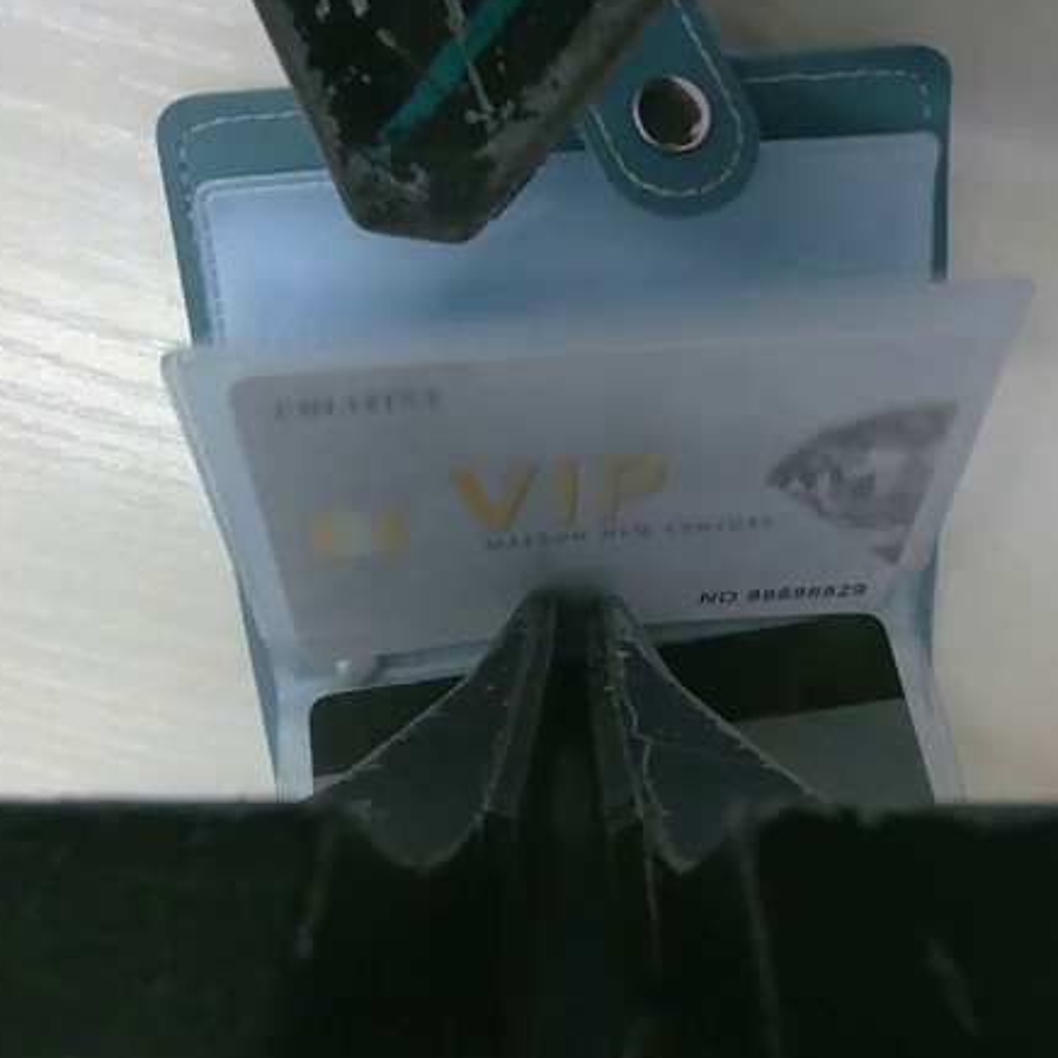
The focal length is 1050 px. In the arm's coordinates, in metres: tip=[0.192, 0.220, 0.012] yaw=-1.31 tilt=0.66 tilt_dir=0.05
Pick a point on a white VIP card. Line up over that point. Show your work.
White VIP card: pixel (702, 469)
Going straight down, the gripper lands at: (568, 614)
Gap right in the image ≈ 0.016 m
Gap up in the image ≈ 0.023 m
Image right, in the arm's axes = (cos(yaw), sin(yaw)) = (cos(-1.31), sin(-1.31)) = (0.258, -0.966)
Image up, in the arm's axes = (-sin(yaw), cos(yaw)) = (0.966, 0.258)
Move = gap right · image right + gap up · image up = 0.016 · (0.258, -0.966) + 0.023 · (0.966, 0.258) = (0.026, -0.010) m
New position = tip + move = (0.192, 0.220) + (0.026, -0.010) = (0.218, 0.210) m
Length of the move = √(0.026² + (-0.010)²) = 0.028 m
Lined up to begin with (within 0.02 m)? 0.028 ≥ 0.02, so no
